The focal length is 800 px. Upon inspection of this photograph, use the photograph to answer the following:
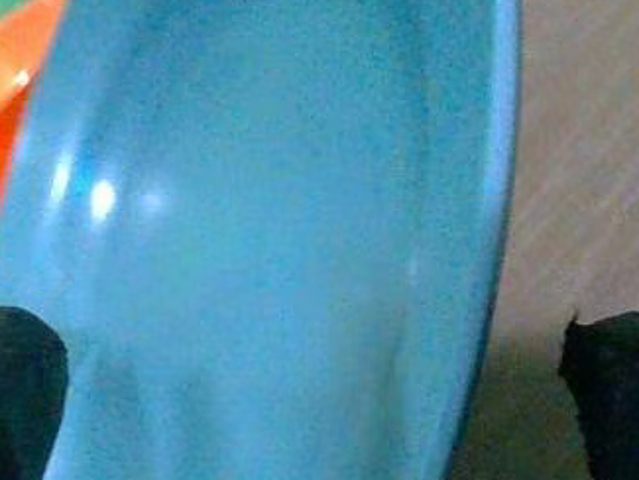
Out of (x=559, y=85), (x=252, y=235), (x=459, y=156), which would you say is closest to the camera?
(x=459, y=156)

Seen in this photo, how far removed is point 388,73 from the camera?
12.8 centimetres

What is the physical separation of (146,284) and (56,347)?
11.2cm

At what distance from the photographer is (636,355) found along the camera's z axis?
8.5 cm

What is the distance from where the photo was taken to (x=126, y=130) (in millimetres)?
223

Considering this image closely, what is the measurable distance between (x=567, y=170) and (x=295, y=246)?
73 mm

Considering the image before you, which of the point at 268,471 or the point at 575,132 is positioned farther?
the point at 575,132

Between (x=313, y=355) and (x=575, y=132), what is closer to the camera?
(x=313, y=355)

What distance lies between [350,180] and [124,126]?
109 millimetres

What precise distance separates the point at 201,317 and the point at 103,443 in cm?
4.6

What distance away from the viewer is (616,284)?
155 mm

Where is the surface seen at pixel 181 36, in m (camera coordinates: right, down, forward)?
(-0.034, -0.050, 0.198)

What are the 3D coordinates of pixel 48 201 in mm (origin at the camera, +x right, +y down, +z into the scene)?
(-82, -11, 236)

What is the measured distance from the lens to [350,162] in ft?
0.45

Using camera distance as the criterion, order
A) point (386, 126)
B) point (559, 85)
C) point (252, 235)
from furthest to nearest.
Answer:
point (559, 85) > point (252, 235) > point (386, 126)

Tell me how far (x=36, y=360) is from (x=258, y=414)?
6.4 cm

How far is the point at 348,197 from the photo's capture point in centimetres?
13.5

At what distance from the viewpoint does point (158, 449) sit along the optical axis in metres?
0.17

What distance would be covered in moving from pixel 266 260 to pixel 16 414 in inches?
3.12

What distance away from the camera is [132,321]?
20.5 cm

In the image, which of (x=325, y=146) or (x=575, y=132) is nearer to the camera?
(x=325, y=146)

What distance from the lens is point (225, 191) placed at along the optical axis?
7.02 inches

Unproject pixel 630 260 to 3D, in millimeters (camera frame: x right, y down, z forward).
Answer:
(60, 4, 158)
